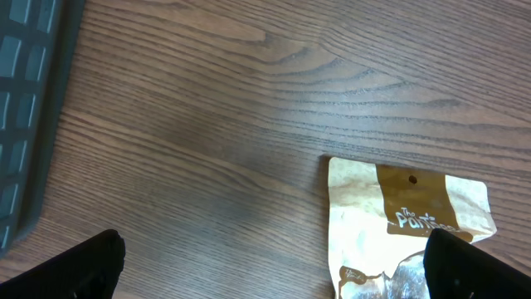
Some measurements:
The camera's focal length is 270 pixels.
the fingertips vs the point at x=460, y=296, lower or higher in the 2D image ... higher
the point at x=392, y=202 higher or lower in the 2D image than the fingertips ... higher
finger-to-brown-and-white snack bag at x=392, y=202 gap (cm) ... 18.6
